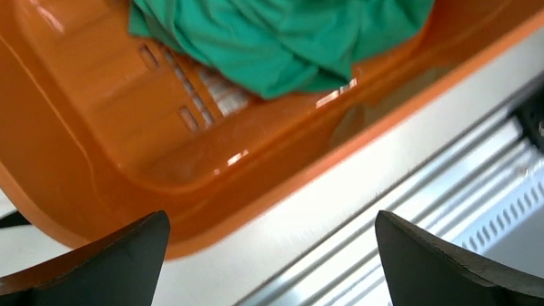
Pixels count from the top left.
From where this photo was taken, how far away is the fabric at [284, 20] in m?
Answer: 0.283 m
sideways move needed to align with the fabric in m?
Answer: right 0.009 m
